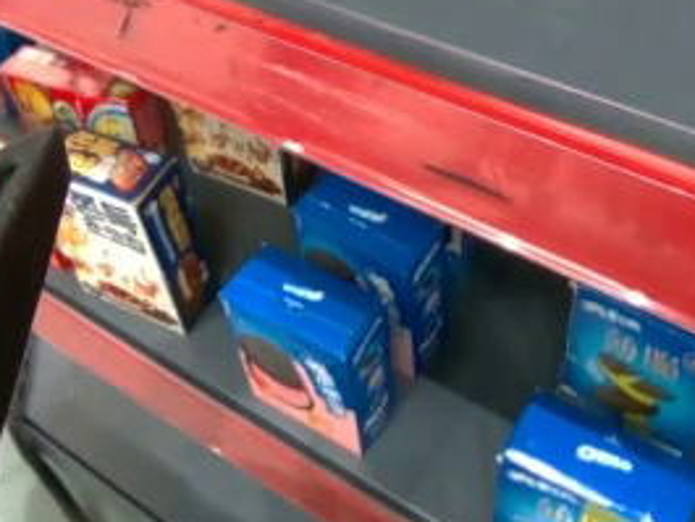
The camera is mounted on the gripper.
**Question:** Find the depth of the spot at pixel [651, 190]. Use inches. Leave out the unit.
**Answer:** 8.5

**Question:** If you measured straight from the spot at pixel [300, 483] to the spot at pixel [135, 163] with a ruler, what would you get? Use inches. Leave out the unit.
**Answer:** 10.0

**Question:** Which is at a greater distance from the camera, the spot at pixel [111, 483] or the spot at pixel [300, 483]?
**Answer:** spot at pixel [111, 483]

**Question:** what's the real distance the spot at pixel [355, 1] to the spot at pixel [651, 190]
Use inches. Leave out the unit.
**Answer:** 4.2

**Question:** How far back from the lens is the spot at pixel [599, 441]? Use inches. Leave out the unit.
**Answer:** 17.6

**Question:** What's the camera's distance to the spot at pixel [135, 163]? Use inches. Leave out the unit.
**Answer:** 23.0

